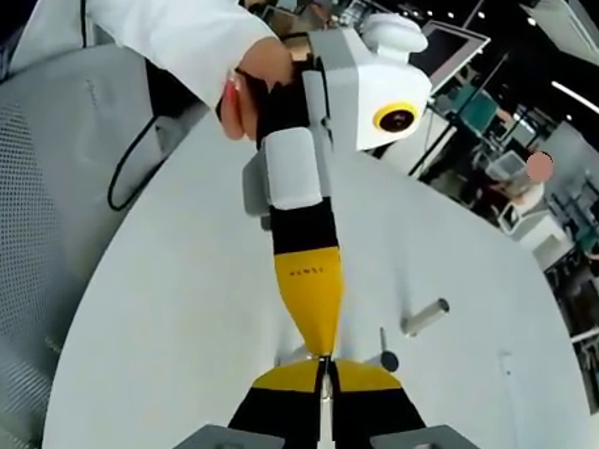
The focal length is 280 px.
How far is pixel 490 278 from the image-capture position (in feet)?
1.601

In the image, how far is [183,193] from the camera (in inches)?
12.00

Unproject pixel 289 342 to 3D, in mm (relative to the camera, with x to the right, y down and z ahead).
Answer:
(-10, 107, 238)

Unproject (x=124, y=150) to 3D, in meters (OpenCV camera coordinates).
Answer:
(-0.200, -0.086, 0.264)

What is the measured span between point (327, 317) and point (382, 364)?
12.4 centimetres

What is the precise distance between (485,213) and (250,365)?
113.51 inches

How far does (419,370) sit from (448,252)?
0.275 meters

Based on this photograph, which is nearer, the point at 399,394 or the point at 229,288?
the point at 399,394

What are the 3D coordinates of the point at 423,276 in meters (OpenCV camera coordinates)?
(0.188, 0.078, 0.388)

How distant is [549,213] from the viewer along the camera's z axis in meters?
2.291

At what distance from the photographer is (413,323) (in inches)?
11.46

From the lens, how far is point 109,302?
0.189m

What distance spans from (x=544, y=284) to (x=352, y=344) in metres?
0.908

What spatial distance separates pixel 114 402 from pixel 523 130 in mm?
6062

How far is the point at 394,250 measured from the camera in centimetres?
40.0

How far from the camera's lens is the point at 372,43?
13.0 centimetres

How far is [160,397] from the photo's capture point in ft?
0.522

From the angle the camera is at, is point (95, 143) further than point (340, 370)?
Yes

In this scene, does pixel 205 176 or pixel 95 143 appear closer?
pixel 95 143

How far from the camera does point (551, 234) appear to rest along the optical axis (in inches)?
95.86

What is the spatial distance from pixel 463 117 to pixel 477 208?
1307mm

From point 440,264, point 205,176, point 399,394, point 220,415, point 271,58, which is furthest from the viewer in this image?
point 440,264

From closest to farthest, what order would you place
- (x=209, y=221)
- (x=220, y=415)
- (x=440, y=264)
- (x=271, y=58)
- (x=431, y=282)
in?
1. (x=271, y=58)
2. (x=220, y=415)
3. (x=209, y=221)
4. (x=431, y=282)
5. (x=440, y=264)
